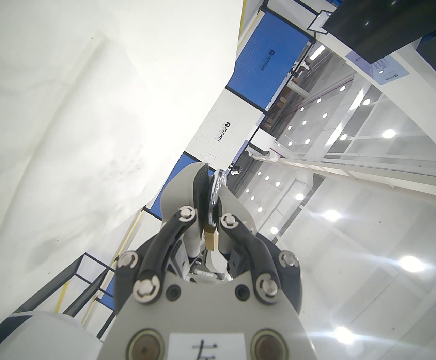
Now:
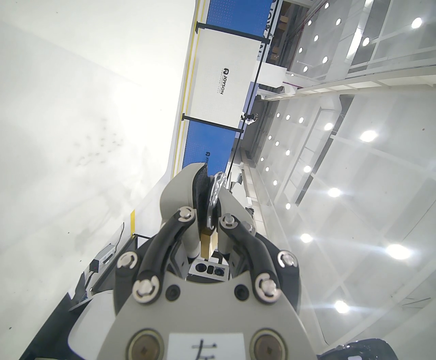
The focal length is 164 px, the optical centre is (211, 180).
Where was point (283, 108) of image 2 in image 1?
[264, 169]
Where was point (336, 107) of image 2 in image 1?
[308, 182]
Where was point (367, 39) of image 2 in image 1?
[345, 135]
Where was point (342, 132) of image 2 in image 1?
[310, 205]
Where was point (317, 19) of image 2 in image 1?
[308, 108]
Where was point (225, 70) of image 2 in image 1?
[227, 123]
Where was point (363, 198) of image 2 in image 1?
[319, 272]
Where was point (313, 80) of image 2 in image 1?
[295, 154]
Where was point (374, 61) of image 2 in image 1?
[347, 154]
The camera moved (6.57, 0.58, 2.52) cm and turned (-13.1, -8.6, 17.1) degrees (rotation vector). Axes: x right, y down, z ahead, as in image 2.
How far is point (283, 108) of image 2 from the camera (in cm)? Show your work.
In image 1: (264, 169)
Lens distortion: small
Corrected for the turn = (264, 169) rotated by (13.1, 8.6, -17.1) degrees = (284, 107)
Disparity in x = 284 - 283 = 1 px, too small to triangulate
Depth by eye ~ 1065.9 cm
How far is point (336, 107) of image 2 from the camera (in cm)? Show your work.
In image 1: (308, 182)
Lens distortion: too large to triangulate
Depth by eye ~ 712.0 cm
